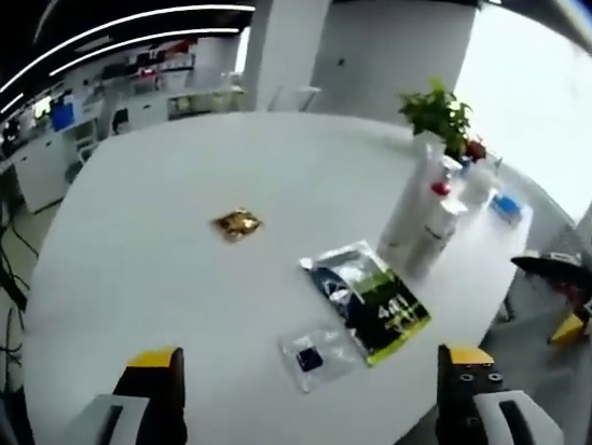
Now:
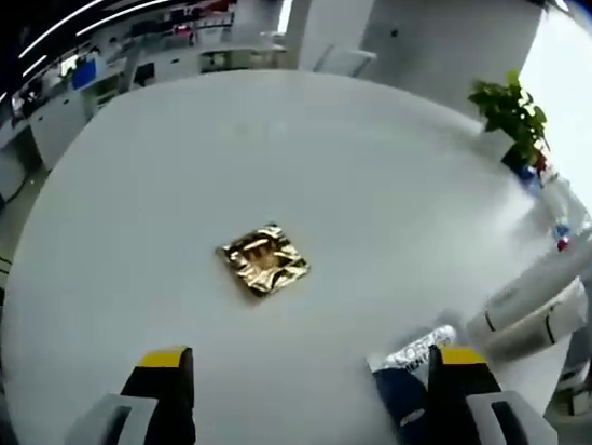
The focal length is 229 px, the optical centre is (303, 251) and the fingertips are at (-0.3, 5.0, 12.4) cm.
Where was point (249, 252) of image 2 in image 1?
[228, 220]
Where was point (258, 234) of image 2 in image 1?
[234, 212]
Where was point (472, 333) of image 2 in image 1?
[381, 250]
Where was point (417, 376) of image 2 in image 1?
[338, 272]
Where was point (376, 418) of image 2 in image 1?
[313, 296]
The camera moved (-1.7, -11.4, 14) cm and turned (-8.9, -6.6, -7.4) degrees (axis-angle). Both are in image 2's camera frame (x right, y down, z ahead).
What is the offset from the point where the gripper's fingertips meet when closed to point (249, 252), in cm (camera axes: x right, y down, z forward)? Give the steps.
In image 1: (228, 220)
Lens distortion: small
Corrected for the turn = (228, 220) rotated by (8.9, 6.6, 7.4) degrees = (261, 176)
Shift in y = 176 - 252 = -76 px
Pixels from centre = 176 - 251 = -75 px
Depth = (focal length * move down - pixels from centre * move ahead) / shift = (229 * (-11.4) - (-75) * 14) / (-76) = (-2610.6 - (-1050)) / (-76) = -1560.6 / (-76) = 20.5 cm
Right of the camera ~ -5.0 cm
Down from the camera ~ 0.1 cm
Offset = (right, down, depth) - fingertips = (-5.0, 0.1, 20.5) - (-0.3, 5.0, 12.4) = (-4.7, -4.9, 8.1) cm
Between the fingers? no
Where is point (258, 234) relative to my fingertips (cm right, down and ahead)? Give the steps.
In image 1: (234, 212)
Lens distortion: too large to triangulate
Estimated depth ~ 21.3 cm
Right of the camera = (x - centre x) * depth / focal length = (258 - 303) * 21.3 / 229 = -4.2 cm
Down from the camera = (y - centre y) * depth / focal length = (234 - 251) * 21.3 / 229 = -1.6 cm
Offset = (right, down, depth) - fingertips = (-4.2, -1.6, 21.3) - (-0.3, 5.0, 12.4) = (-3.9, -6.6, 8.9) cm
Between the fingers? no
